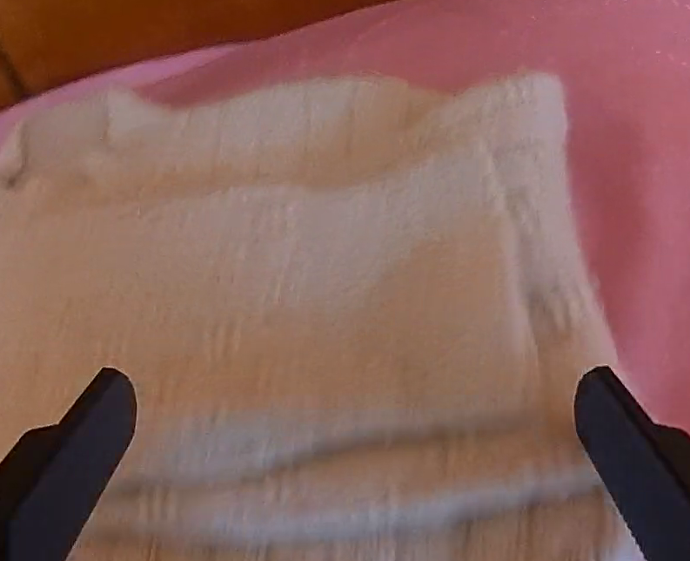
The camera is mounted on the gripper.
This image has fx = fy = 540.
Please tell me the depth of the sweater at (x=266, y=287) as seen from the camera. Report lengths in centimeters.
Estimated at 17.5 cm.
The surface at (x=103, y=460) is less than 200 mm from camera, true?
Yes
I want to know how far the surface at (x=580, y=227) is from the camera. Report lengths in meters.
The surface at (x=580, y=227) sits about 0.175 m away.
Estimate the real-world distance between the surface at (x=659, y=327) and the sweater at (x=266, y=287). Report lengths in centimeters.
Best guess: 12.6 cm.
